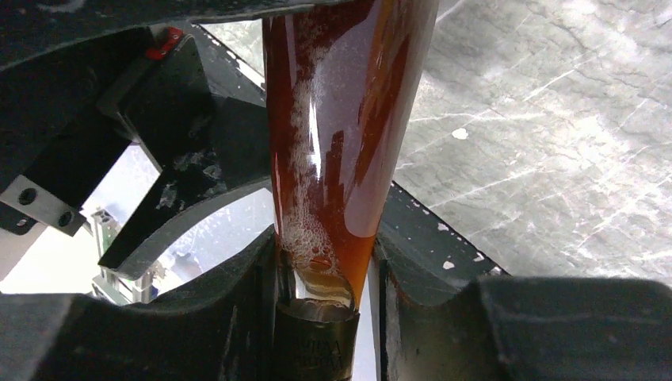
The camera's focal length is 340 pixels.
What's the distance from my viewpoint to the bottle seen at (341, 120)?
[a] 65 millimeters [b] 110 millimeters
b
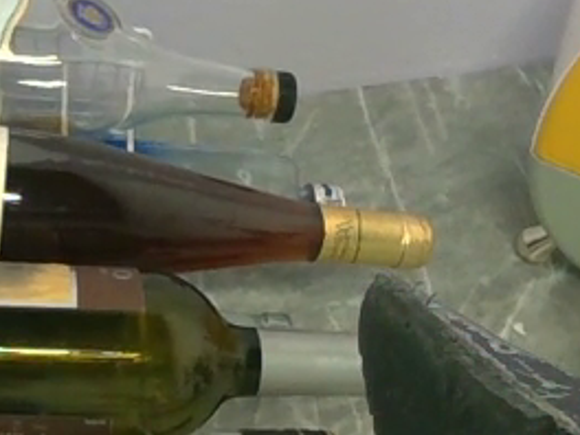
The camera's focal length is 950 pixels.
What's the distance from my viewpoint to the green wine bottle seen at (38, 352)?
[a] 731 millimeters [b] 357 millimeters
b
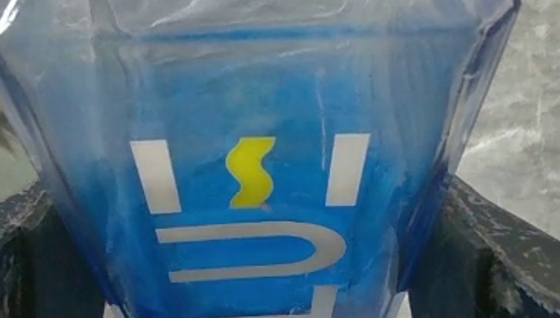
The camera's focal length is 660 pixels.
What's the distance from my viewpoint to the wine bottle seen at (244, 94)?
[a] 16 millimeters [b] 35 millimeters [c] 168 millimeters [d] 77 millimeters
d
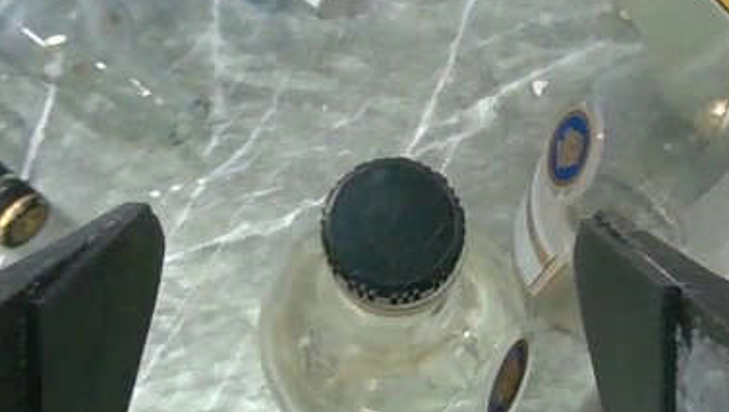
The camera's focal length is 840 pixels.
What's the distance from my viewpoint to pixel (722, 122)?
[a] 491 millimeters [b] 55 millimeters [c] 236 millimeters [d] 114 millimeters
c
